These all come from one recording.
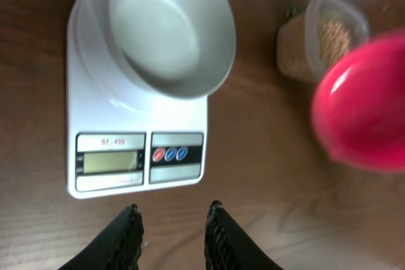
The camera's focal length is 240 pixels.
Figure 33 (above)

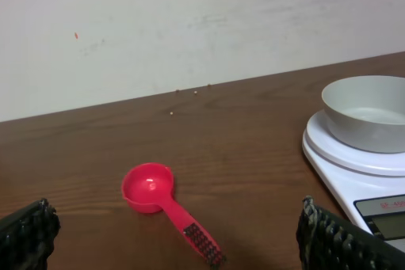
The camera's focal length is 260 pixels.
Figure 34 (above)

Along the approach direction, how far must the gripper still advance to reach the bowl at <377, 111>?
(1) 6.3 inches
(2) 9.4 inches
2
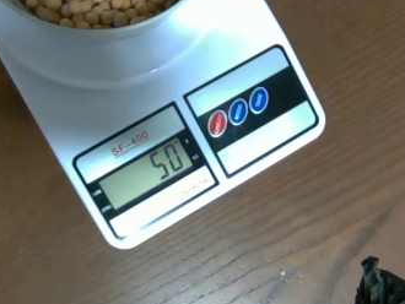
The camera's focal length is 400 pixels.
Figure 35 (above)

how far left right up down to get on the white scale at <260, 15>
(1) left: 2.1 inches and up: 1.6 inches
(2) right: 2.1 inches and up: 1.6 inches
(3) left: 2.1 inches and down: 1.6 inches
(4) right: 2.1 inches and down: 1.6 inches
2
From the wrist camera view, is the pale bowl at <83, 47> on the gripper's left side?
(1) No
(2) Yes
2
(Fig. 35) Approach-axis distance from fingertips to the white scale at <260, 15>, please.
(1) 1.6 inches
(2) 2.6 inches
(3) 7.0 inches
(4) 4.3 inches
3
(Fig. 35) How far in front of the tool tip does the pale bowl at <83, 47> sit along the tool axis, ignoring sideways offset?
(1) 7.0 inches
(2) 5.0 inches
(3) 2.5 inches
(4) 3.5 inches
2
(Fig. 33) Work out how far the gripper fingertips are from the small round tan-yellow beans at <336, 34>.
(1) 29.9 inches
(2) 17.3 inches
2
